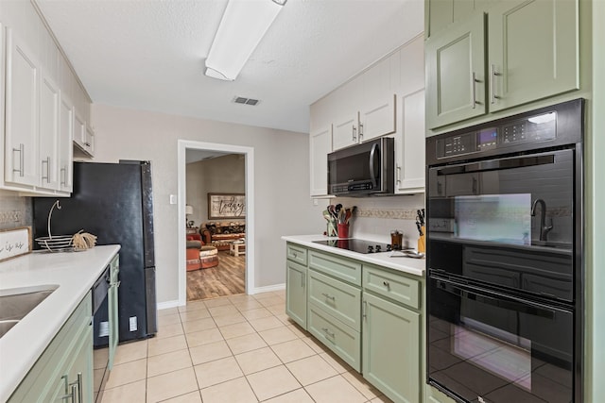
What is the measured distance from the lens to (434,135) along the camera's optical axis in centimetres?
148

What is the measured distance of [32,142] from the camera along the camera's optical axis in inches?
66.1

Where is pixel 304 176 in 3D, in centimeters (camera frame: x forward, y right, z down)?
(464, 4, -38)

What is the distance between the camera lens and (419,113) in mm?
2016

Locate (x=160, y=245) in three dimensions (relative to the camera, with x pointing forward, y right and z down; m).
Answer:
(3.65, -1.72, 0.54)

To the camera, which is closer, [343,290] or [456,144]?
[456,144]

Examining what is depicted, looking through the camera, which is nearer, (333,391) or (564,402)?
(564,402)

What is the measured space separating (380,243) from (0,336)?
7.89ft

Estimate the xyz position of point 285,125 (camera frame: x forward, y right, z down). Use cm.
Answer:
(422, -24, -107)

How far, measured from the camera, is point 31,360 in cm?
76

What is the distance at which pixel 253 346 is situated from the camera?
2652 millimetres

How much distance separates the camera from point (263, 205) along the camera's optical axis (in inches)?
169

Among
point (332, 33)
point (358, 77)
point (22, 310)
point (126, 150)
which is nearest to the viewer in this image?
point (22, 310)

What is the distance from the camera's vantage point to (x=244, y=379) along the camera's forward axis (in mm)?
2158

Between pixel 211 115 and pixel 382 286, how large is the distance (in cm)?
299

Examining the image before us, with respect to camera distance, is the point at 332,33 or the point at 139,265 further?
the point at 139,265

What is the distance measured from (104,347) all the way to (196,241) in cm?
428

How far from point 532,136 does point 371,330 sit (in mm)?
1440

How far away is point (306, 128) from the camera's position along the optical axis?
4.43 m

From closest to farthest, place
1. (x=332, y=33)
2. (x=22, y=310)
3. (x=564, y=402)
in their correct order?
(x=564, y=402)
(x=22, y=310)
(x=332, y=33)

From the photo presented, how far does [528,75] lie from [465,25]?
391mm

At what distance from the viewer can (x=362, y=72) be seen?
255 cm

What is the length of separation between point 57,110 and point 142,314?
1.81 metres
